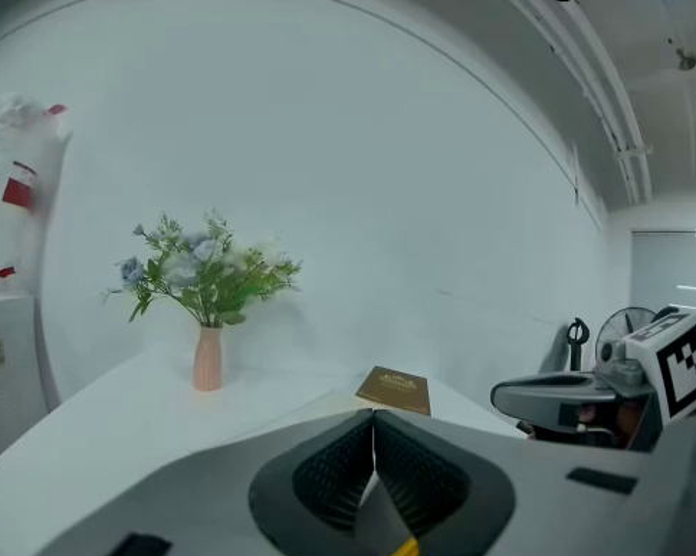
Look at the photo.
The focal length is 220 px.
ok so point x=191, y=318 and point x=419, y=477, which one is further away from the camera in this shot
Point x=191, y=318 is more distant.
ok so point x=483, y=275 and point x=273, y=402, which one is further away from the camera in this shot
Point x=483, y=275 is more distant.
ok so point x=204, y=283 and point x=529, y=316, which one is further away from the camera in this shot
Point x=529, y=316 is more distant.
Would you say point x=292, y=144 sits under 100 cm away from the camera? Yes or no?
Yes
